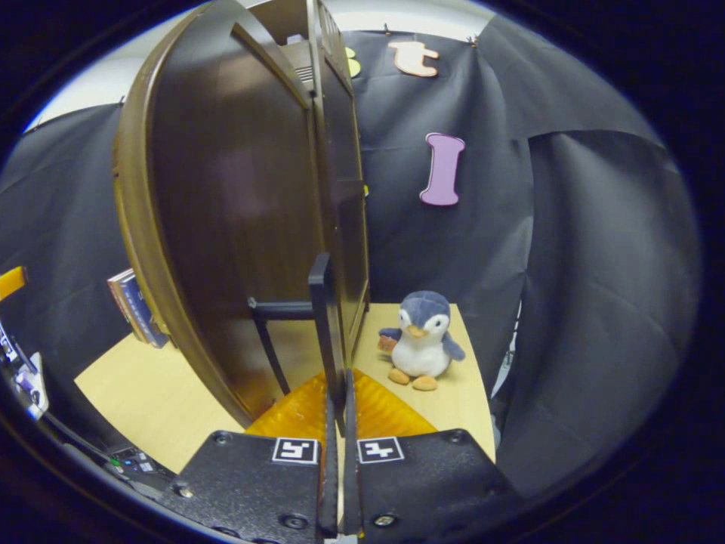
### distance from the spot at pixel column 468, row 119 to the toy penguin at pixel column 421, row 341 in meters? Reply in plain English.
Measured in 3D, the distance from the spot at pixel column 468, row 119 to the toy penguin at pixel column 421, row 341 is 0.888 metres.

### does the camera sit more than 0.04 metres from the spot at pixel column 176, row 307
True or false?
true

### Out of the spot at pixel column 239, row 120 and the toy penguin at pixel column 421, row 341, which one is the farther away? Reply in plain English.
Between the spot at pixel column 239, row 120 and the toy penguin at pixel column 421, row 341, the greater distance from the camera belongs to the toy penguin at pixel column 421, row 341.

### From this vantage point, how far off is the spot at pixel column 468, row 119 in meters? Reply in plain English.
The spot at pixel column 468, row 119 sits 0.667 metres from the camera.

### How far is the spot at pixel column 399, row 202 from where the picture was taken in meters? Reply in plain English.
Along the camera's viewing axis, the spot at pixel column 399, row 202 is 0.793 metres out.

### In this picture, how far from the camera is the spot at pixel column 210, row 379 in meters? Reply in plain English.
The spot at pixel column 210, row 379 has a depth from the camera of 0.091 metres.

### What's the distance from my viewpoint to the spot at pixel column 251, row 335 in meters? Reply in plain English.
From the lens, the spot at pixel column 251, row 335 is about 0.128 metres away.

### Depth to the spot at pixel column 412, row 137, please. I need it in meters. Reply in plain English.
The range from the camera to the spot at pixel column 412, row 137 is 0.700 metres.

